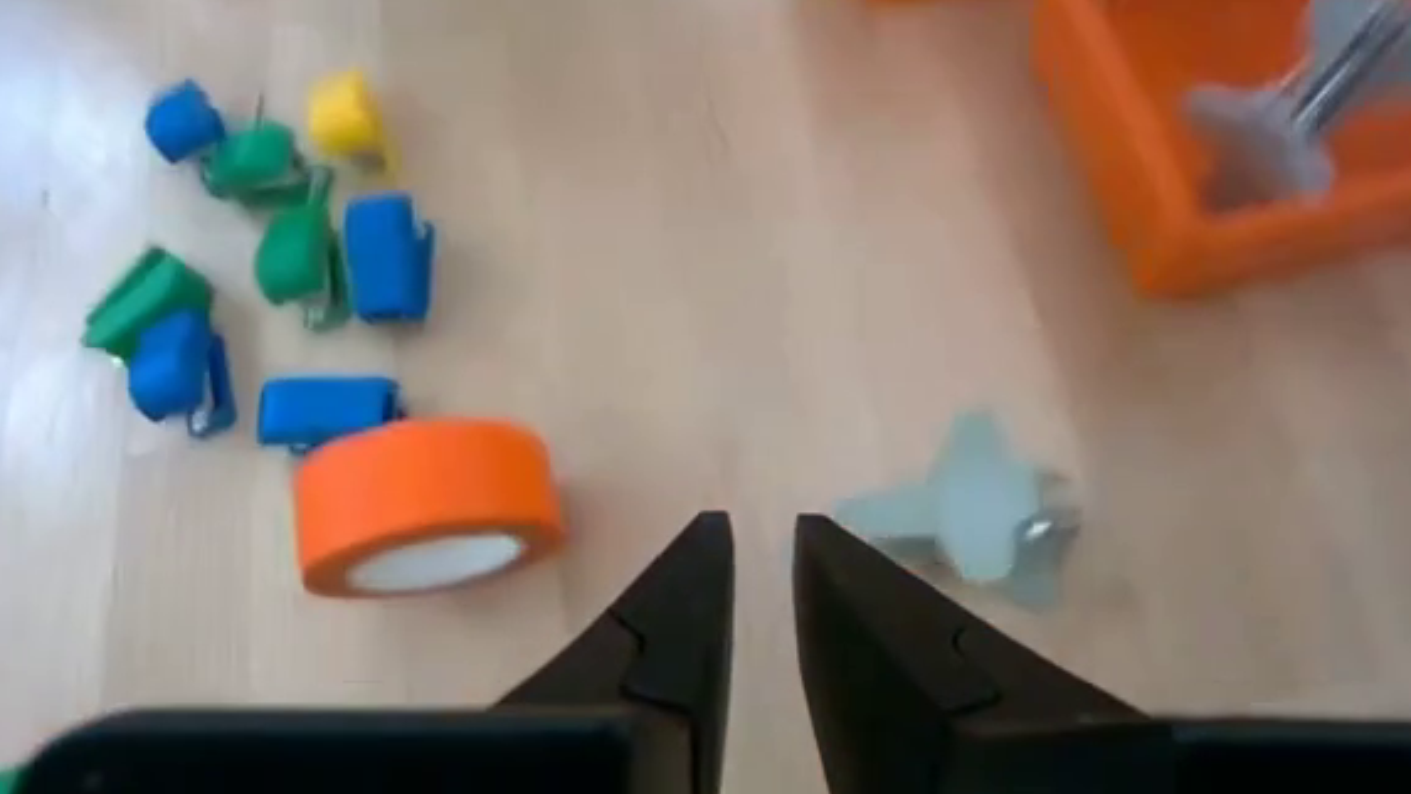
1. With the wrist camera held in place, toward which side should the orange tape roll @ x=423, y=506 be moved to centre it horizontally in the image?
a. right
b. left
a
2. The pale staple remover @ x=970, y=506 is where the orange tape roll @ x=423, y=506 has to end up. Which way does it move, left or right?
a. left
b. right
b
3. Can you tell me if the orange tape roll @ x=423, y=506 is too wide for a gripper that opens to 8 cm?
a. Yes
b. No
b
